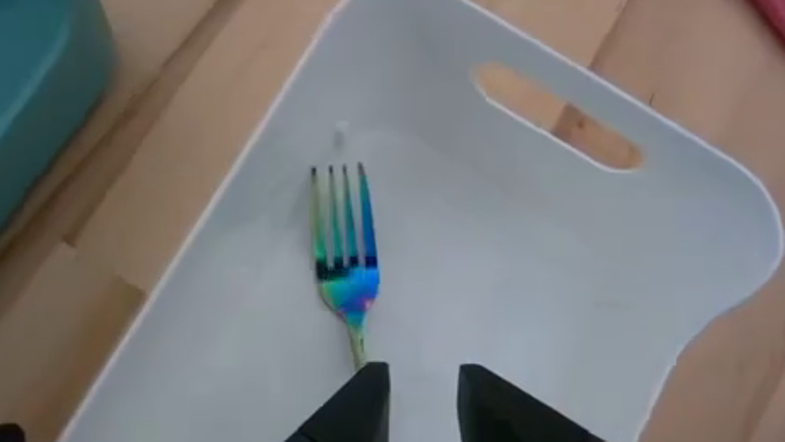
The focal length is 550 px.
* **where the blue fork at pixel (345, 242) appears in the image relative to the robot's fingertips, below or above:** above
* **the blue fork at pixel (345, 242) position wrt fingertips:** 1 inch left, then 0 inches up, then 4 inches forward
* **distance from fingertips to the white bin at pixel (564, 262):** 6 inches
